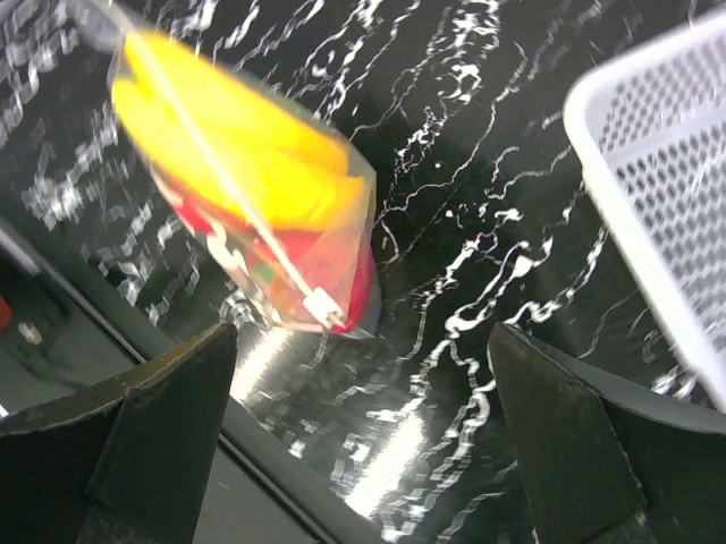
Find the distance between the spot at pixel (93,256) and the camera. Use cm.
46.1 centimetres.

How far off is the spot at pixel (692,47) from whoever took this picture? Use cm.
29.9 centimetres.

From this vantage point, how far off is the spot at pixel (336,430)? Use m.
0.389 metres.

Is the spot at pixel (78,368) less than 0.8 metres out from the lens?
Yes.

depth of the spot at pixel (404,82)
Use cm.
44.0 centimetres.

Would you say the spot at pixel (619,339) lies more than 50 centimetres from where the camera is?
No.

